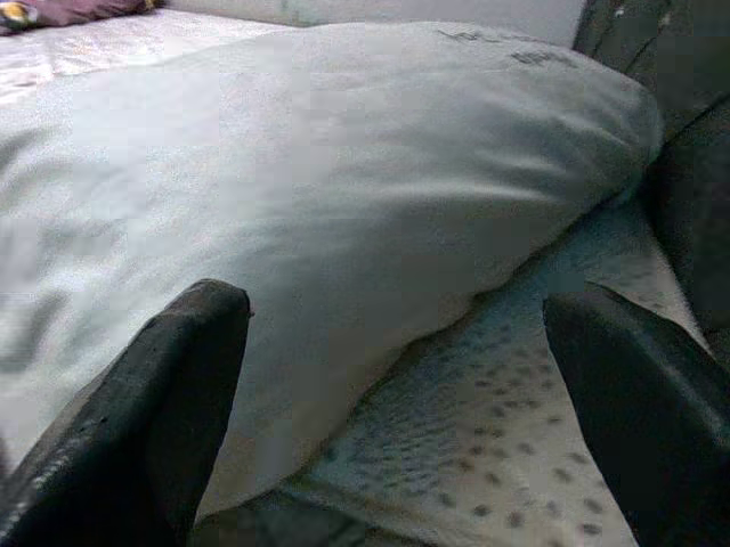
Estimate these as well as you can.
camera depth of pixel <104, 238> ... 0.18 meters.
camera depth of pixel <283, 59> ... 0.27 meters.
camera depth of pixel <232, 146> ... 0.20 meters.
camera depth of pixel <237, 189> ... 0.18 meters.
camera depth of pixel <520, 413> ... 0.26 meters.
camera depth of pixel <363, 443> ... 0.23 meters.
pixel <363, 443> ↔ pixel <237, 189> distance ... 0.14 meters.
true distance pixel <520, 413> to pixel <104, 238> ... 0.23 meters.
